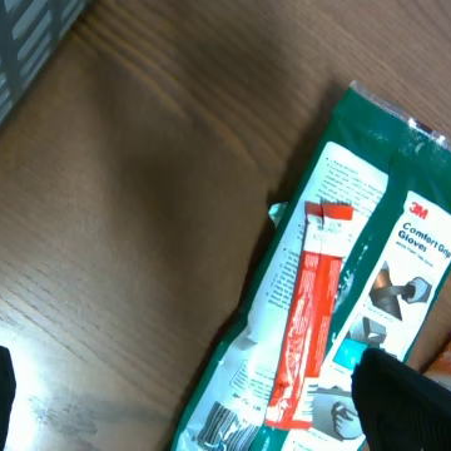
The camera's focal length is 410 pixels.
Looking at this photo's reflection in a mirror, which side of the picture is the package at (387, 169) on, left or right? Left.
Does moving the package to the image centre require increasing its x-coordinate? No.
